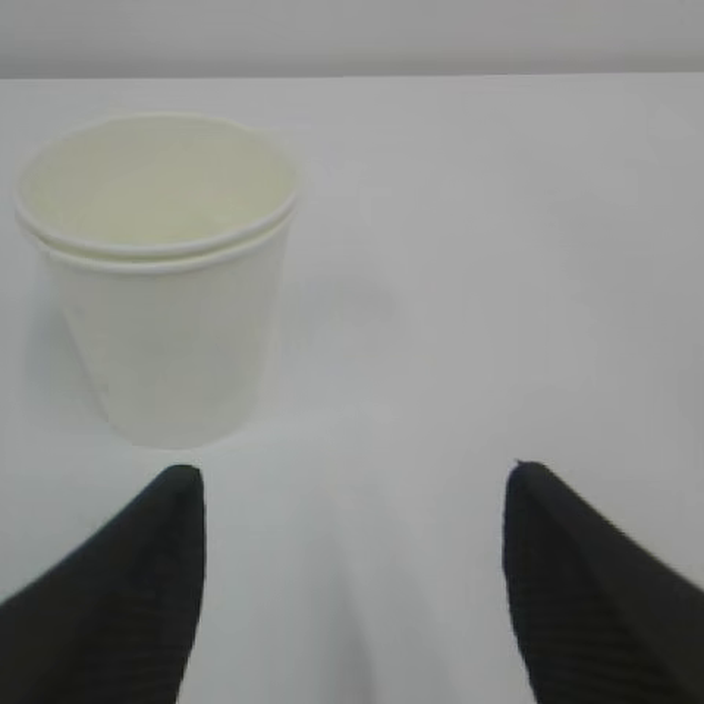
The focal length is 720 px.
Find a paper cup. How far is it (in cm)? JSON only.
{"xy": [156, 216], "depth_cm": 22.2}
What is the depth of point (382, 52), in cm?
47.1
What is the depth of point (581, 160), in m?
0.39
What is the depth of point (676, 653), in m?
0.07
